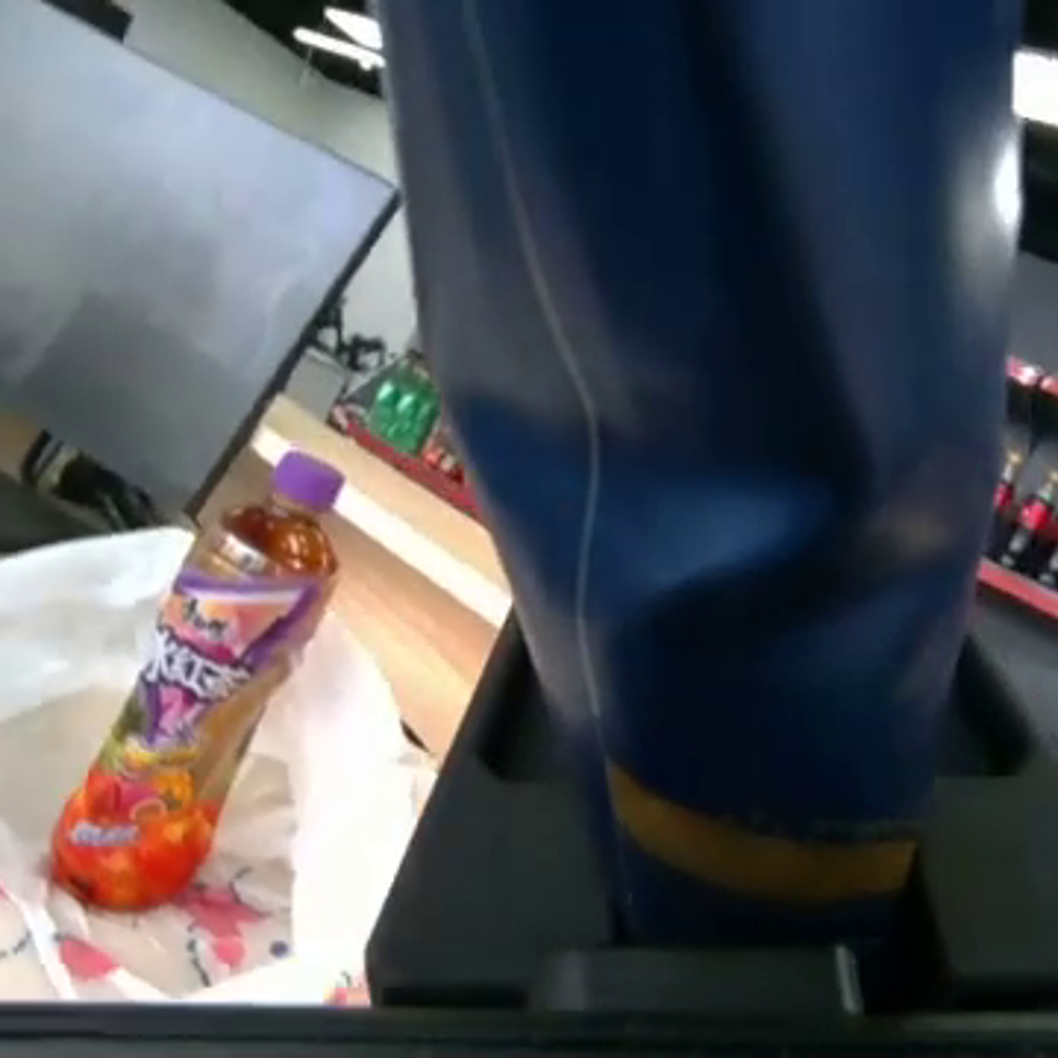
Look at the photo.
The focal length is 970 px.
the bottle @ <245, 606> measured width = 5.4 cm
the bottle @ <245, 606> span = 21.9 cm
